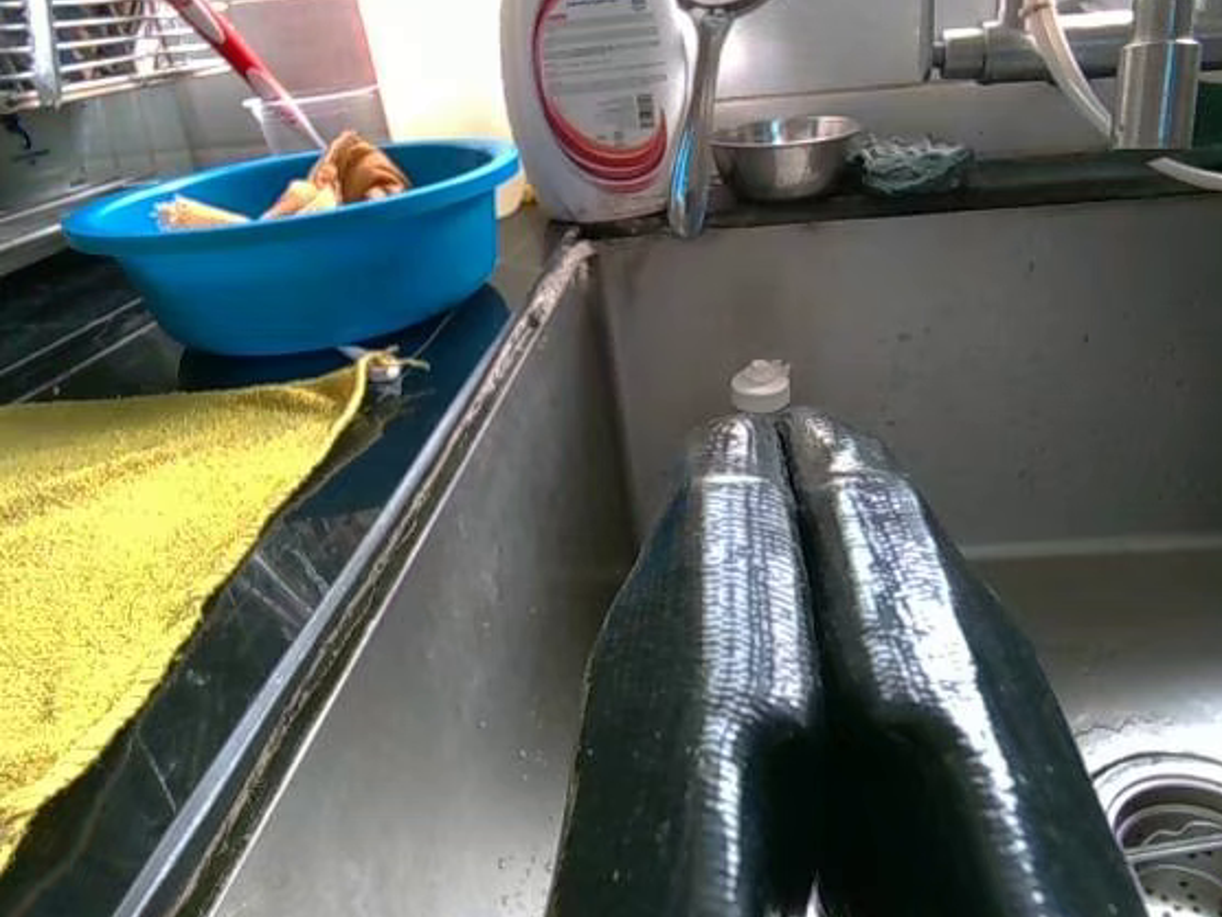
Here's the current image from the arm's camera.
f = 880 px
The real-world width of the small bowl at (793,159) is close to 6.7 cm.
